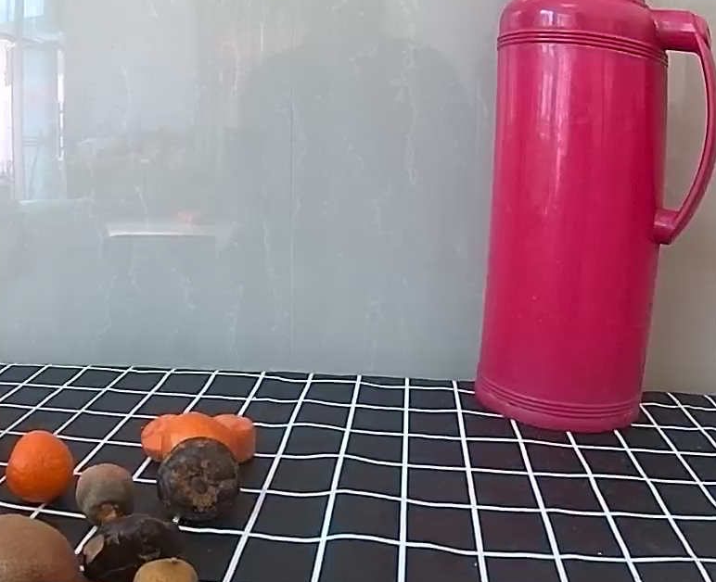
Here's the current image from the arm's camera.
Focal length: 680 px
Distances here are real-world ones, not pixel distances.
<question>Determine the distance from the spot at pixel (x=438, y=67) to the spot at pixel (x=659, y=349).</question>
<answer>315 mm.</answer>
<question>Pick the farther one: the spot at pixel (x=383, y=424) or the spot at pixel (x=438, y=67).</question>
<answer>The spot at pixel (x=438, y=67).</answer>
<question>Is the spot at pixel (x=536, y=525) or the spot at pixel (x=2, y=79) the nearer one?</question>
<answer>The spot at pixel (x=536, y=525).</answer>
